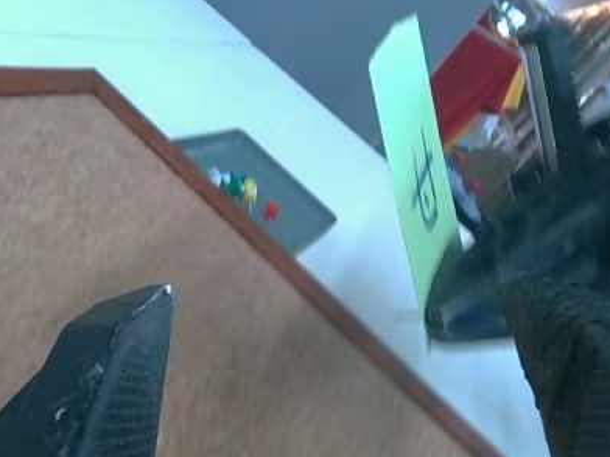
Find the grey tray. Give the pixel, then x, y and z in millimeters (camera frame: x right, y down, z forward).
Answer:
(265, 190), at (-25, -24, 390)

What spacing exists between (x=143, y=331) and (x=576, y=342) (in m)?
0.06

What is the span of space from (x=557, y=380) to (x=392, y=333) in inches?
10.34

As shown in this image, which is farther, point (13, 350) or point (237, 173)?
point (237, 173)

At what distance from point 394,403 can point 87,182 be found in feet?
0.53

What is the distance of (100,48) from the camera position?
1.294 ft

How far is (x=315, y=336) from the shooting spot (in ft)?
0.89

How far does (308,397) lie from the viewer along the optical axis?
234 mm

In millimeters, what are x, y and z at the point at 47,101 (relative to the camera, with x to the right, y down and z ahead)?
(-116, -57, 275)

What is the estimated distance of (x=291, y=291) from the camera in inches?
11.33

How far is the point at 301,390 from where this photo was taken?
23.4cm

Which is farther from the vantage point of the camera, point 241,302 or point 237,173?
point 237,173

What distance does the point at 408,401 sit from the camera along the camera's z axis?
0.912ft

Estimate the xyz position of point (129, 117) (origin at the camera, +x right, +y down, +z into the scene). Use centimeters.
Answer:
(-8.9, -5.7, 31.2)

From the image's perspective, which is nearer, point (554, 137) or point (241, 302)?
point (554, 137)

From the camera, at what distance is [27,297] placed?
182 mm

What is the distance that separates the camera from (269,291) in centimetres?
27.4

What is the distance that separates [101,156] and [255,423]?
5.48 inches
